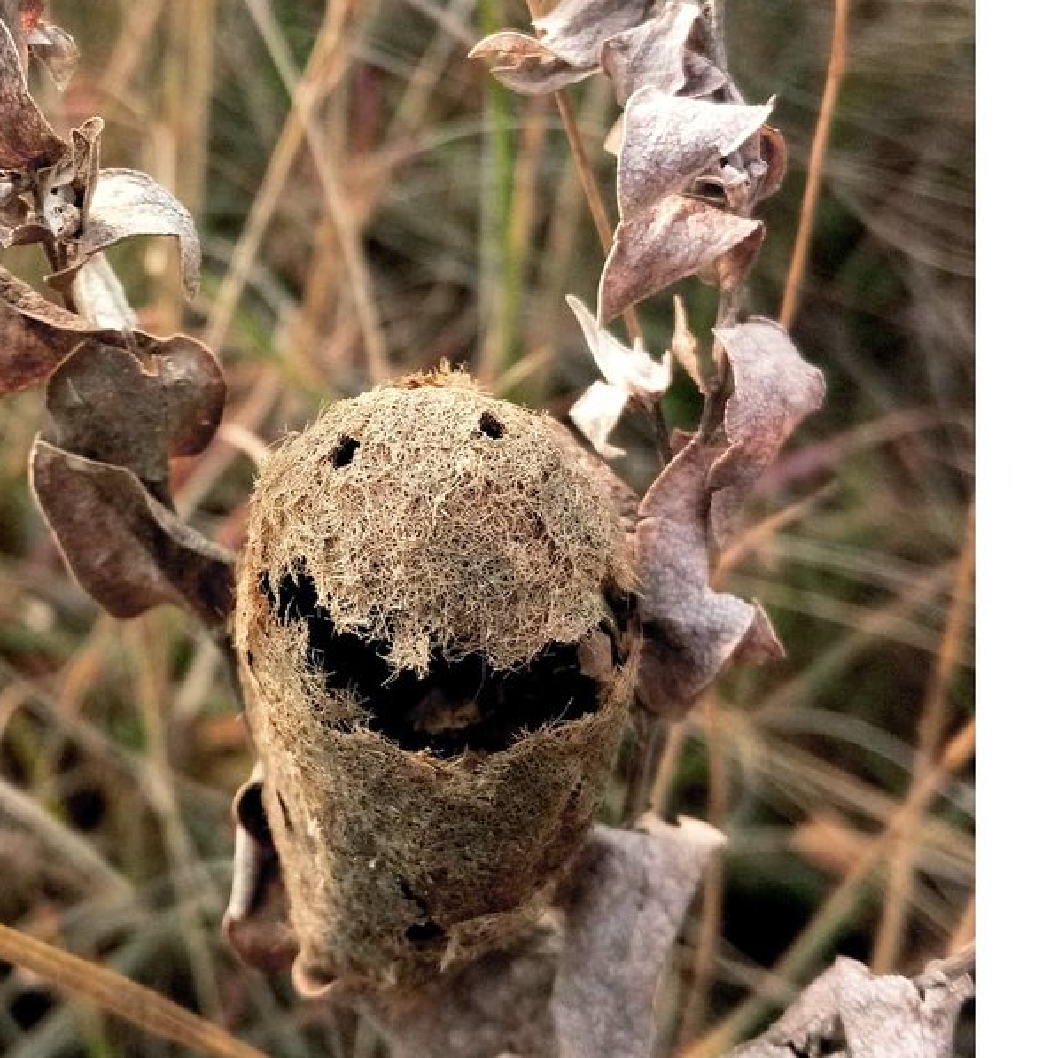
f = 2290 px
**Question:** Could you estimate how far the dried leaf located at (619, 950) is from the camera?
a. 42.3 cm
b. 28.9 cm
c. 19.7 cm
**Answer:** c

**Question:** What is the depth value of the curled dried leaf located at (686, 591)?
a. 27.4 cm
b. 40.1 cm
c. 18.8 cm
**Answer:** c

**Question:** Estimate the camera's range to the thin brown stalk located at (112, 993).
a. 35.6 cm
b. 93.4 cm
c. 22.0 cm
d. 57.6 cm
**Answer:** c

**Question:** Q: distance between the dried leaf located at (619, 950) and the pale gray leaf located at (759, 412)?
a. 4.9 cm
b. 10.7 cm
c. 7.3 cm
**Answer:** a

